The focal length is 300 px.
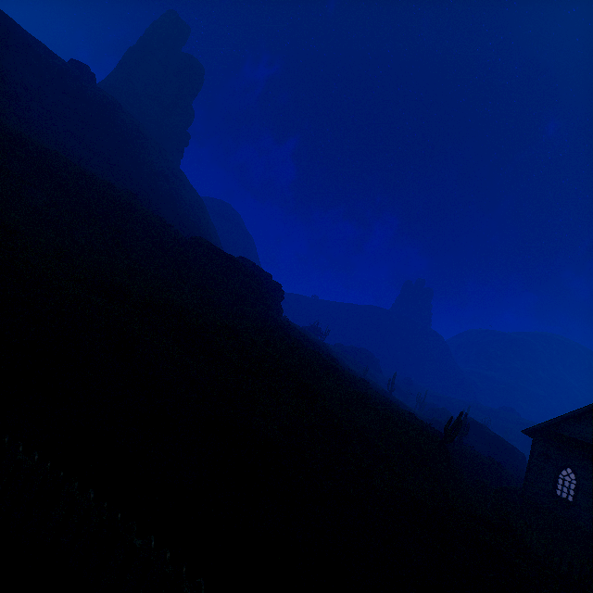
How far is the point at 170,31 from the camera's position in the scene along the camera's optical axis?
62219 mm

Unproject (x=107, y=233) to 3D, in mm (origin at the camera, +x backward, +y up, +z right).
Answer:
(-23297, 4914, -14888)

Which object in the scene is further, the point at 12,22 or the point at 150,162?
the point at 150,162

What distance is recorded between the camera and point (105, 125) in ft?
141

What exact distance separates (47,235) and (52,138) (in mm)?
24728

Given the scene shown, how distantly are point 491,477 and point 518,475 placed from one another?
30.7ft

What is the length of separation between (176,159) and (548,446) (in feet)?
240

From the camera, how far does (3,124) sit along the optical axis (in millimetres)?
23031

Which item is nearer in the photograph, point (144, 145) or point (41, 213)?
point (41, 213)

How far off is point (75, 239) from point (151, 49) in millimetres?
63221

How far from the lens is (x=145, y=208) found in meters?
36.9

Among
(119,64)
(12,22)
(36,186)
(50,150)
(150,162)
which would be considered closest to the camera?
(36,186)

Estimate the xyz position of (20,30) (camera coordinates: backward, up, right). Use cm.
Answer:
(-3512, 3156, -3266)

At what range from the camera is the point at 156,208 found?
43500 millimetres

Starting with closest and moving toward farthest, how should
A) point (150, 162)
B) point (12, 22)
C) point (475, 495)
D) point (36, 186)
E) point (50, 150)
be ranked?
1. point (475, 495)
2. point (36, 186)
3. point (50, 150)
4. point (12, 22)
5. point (150, 162)

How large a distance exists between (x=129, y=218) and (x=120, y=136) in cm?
2793

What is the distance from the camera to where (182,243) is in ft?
115

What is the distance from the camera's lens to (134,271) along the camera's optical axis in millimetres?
19609

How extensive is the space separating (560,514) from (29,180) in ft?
134

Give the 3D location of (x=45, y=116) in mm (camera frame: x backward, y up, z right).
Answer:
(-34562, 21008, -29216)

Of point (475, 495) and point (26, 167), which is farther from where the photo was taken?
point (26, 167)

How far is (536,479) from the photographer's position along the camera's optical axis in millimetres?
19719

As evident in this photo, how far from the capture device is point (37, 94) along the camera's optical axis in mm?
34469
